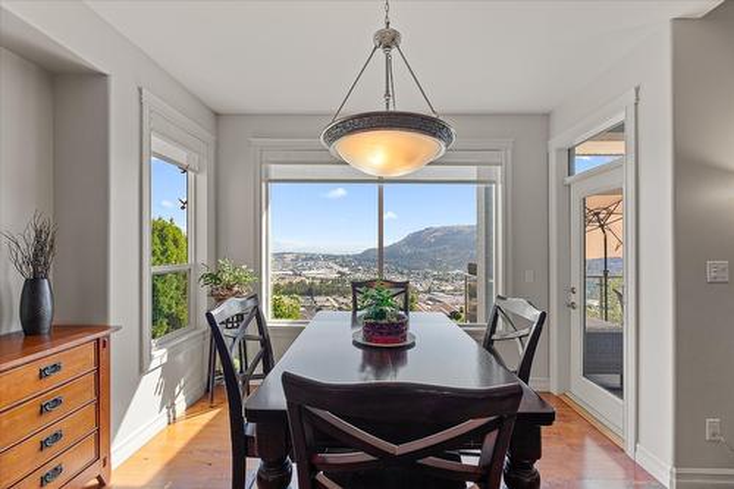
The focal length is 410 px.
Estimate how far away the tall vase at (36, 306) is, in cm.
201.8
